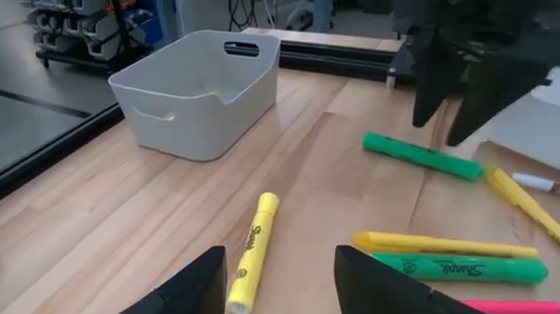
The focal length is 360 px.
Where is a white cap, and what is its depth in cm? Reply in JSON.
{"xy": [537, 182], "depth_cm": 33.2}
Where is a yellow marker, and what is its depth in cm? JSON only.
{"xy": [244, 289], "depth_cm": 25.5}
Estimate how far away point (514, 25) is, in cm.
25.1
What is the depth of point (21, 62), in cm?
335.3
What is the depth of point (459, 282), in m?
0.264
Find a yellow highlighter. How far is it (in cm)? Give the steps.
Location: (370, 241)
Opposite edges: (355, 240), (538, 255)
Span in the image = √((538 − 355)² + (255 − 240)²) = 184 px
Real span ≈ 13.6 cm
Depth = focal length × real span / span in the image = 360 × 13.6 / 184 = 26.6 cm
